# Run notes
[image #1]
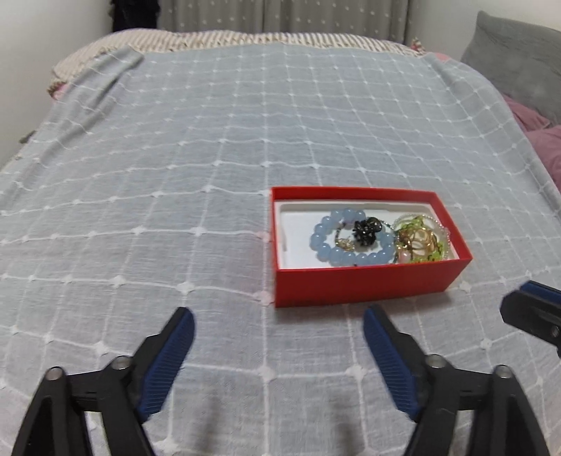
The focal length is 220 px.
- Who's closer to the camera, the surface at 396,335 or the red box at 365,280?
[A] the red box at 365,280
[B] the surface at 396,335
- B
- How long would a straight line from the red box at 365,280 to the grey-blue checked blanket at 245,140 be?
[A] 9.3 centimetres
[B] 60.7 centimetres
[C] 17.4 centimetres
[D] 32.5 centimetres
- D
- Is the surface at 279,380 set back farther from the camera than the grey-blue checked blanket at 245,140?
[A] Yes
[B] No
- B
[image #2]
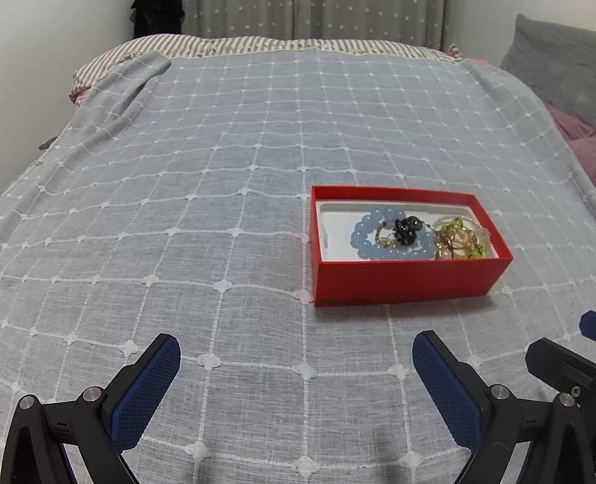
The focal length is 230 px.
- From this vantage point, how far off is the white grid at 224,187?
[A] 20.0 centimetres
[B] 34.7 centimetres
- B
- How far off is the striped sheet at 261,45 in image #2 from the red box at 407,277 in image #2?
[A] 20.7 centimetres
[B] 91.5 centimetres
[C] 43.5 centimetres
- B
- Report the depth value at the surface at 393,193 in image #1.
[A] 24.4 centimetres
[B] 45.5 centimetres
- A
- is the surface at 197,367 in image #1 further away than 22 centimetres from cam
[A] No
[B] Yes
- A
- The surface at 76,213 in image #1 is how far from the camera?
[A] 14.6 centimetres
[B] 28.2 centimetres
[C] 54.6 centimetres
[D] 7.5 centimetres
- B
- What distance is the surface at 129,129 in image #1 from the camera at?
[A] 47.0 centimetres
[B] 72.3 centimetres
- A
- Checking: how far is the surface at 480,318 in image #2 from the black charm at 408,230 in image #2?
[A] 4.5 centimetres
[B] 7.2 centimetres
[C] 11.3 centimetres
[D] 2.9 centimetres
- C
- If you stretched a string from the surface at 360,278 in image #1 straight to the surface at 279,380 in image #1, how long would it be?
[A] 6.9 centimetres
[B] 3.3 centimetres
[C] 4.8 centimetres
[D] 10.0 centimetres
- D
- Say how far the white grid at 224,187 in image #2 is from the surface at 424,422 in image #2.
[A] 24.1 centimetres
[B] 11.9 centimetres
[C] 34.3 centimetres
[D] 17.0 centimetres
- C
